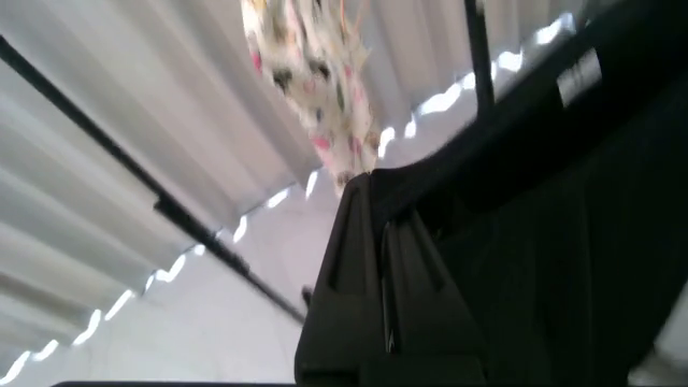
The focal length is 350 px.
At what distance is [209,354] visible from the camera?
1.29 meters

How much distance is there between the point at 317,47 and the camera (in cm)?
59.6

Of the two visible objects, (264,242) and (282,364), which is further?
(264,242)

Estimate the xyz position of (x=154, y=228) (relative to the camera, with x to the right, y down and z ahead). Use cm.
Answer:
(-76.3, 13.7, 145.0)

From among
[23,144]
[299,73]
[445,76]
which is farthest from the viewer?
[445,76]

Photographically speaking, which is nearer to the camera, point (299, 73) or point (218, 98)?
point (299, 73)

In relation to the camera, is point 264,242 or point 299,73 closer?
point 299,73

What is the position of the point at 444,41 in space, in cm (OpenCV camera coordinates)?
(45.0, -65.2, 147.2)

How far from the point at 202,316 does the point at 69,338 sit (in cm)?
66.9

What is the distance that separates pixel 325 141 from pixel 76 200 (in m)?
1.12

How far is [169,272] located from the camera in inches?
62.33

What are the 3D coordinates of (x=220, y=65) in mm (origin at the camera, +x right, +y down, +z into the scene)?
(-400, -445, 1191)

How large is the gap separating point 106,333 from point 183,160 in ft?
2.79

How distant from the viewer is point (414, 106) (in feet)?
5.29

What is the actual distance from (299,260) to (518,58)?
1.37 meters

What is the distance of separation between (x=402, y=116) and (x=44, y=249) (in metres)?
1.53

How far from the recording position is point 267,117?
54.35 inches

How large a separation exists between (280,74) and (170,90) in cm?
83.8

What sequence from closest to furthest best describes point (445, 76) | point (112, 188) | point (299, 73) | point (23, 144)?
point (299, 73)
point (23, 144)
point (112, 188)
point (445, 76)

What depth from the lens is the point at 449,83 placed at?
1.61m

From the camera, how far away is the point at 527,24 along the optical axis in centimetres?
158.0

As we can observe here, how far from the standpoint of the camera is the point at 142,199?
1.36 metres

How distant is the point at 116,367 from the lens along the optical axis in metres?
1.39
